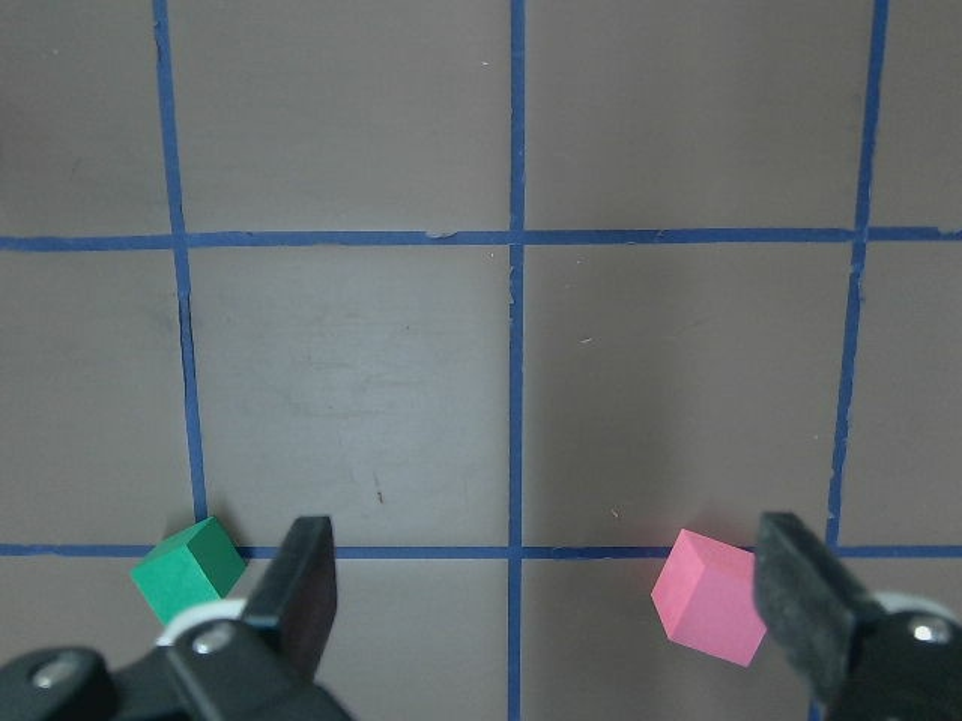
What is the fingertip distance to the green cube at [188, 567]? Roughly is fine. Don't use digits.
forty centimetres
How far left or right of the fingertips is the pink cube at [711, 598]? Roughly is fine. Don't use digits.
right thirteen centimetres
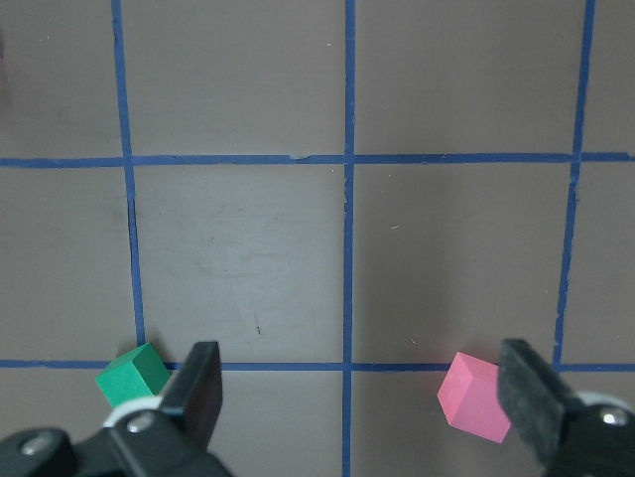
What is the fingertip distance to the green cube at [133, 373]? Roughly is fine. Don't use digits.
forty centimetres
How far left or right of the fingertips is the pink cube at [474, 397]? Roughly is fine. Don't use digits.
right thirteen centimetres
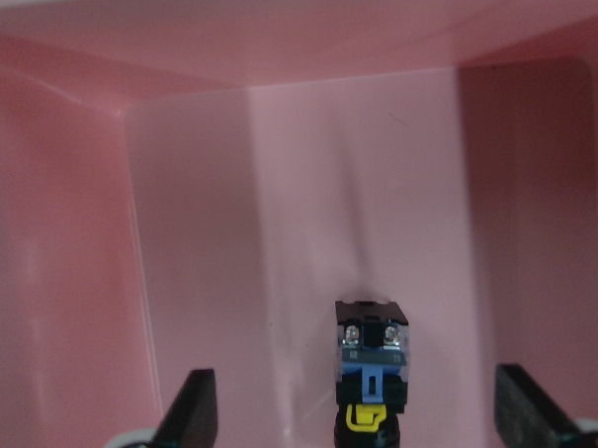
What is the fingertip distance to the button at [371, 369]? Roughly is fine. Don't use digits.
three centimetres
